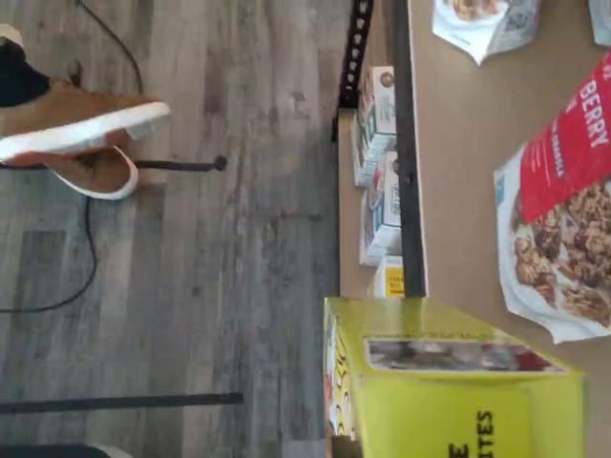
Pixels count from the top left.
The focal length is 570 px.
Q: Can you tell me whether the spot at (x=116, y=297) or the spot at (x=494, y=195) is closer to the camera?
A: the spot at (x=494, y=195)
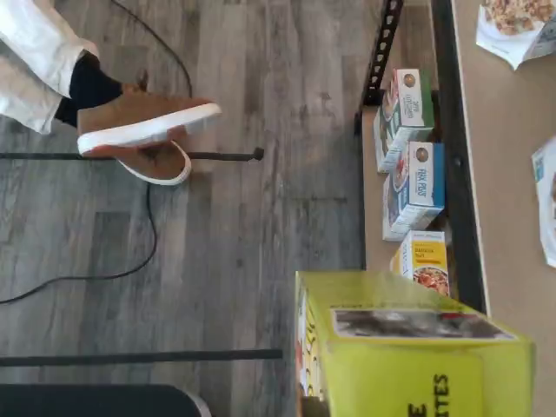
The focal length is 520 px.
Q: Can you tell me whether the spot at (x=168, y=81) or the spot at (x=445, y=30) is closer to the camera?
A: the spot at (x=445, y=30)
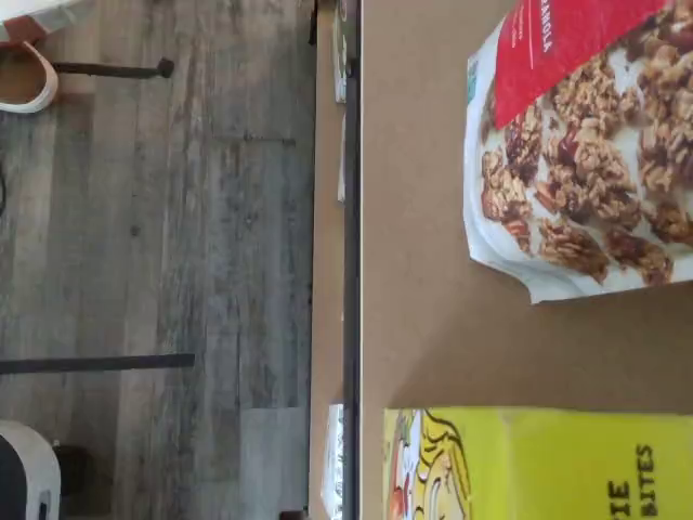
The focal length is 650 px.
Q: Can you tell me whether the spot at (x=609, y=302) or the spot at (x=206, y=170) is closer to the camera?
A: the spot at (x=609, y=302)
